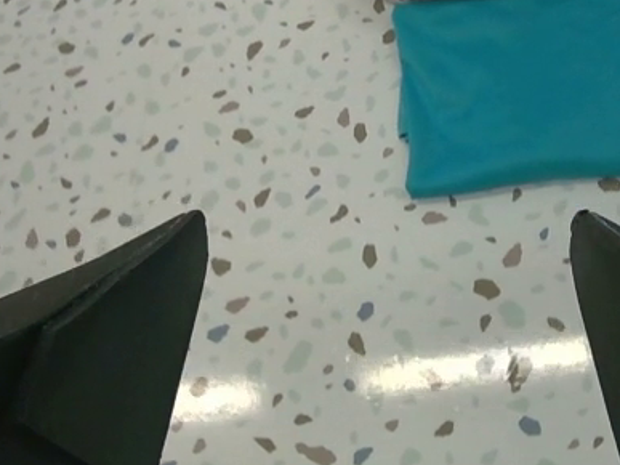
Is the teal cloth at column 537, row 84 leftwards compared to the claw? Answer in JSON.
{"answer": false}
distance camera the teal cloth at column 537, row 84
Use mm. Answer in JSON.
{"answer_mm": 555}
